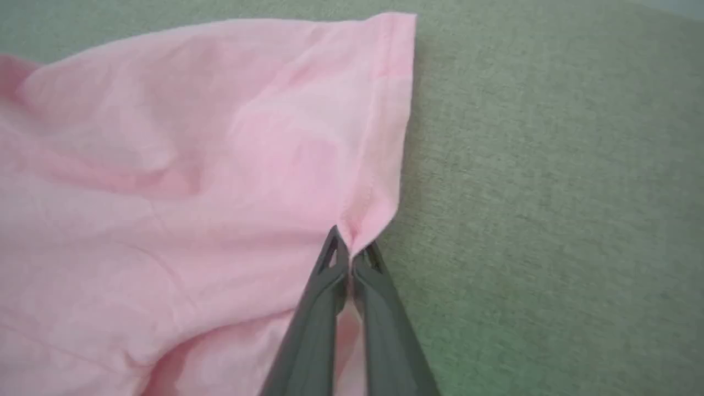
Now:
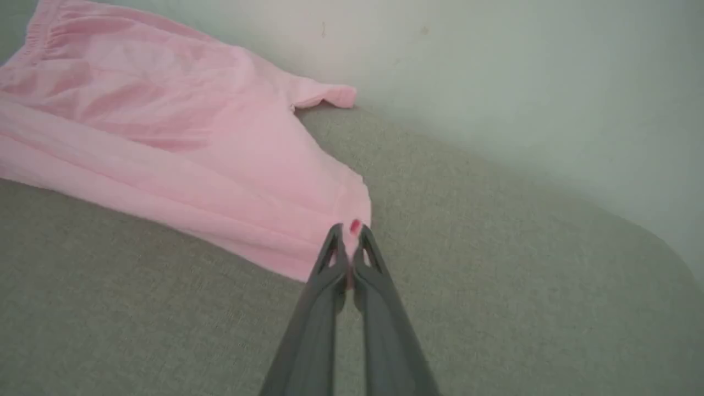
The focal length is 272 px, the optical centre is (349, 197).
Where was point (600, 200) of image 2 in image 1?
out of view
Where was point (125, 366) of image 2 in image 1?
[428, 340]
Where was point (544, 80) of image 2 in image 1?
out of view
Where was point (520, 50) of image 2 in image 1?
out of view
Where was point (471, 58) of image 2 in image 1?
out of view
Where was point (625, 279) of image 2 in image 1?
out of view
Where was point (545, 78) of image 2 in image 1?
out of view
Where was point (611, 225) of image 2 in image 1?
out of view
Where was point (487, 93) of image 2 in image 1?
out of view
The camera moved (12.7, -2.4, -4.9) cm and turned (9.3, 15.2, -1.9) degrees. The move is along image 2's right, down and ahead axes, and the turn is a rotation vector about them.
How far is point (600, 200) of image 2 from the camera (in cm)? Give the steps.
In image 1: out of view, so can't triangulate
Depth by eye ≈ 42.9 cm
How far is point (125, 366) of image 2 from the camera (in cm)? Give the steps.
In image 1: (428, 340)
Lens distortion: too large to triangulate
Depth by eye ≈ 14.6 cm
